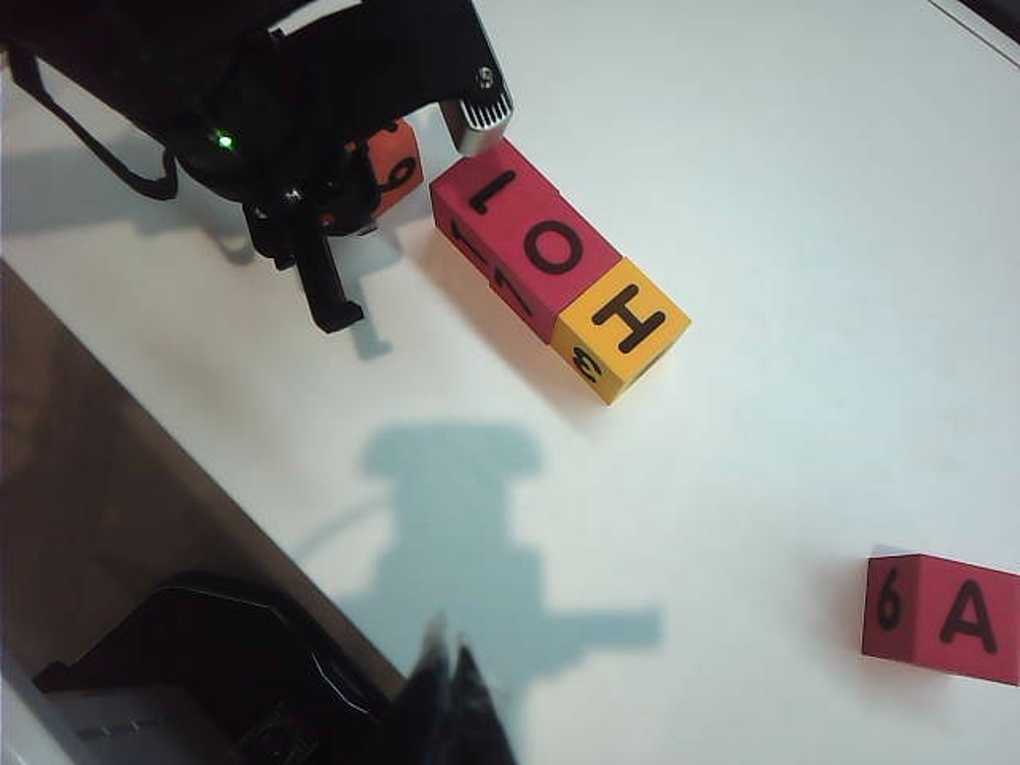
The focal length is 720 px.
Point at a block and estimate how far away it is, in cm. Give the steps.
Location: (944, 614)
Edge pixels: (935, 668), (955, 562)
Span in the image = √((955 - 935)² + (668 - 562)²) = 108 px
True span ≈ 5.0 cm
Depth = focal length · true span / span in the image = 720 · 5.0 / 108 = 33.3 cm
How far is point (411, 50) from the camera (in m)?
0.273
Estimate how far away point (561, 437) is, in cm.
40.5
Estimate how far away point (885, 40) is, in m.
0.485
